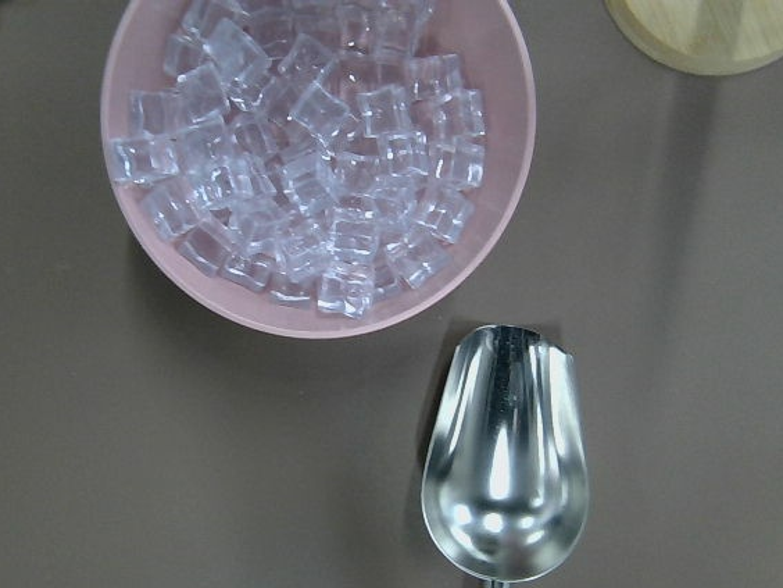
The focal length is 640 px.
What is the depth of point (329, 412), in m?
0.408
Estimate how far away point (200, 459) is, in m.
0.412
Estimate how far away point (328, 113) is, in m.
0.337
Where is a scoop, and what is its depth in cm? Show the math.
Position in the image: (504, 494)
Opposite edges: (422, 496), (587, 496)
Apparent size = 587 - 422 = 165 px
Real size ≈ 9.8 cm
Distance from the camera = focal length × real size / apparent size = 640 × 9.8 / 165 = 38.0 cm
